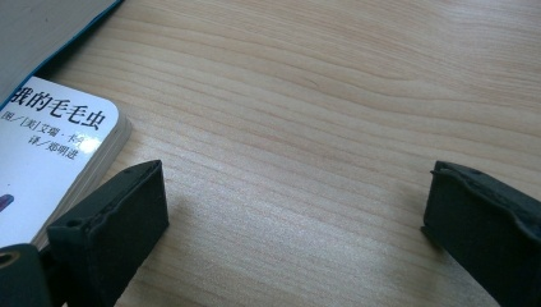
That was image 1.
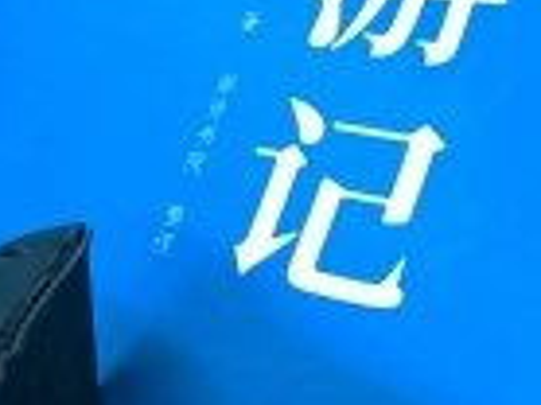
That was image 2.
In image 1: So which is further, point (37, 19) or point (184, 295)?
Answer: Point (37, 19).
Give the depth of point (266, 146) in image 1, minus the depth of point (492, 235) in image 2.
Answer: 1.0 inches.
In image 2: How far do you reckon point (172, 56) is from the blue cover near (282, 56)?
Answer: 0.6 inches.
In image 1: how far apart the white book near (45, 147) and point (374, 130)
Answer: 4.8 inches.
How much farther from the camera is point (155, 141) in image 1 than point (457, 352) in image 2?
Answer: 1.2 inches.
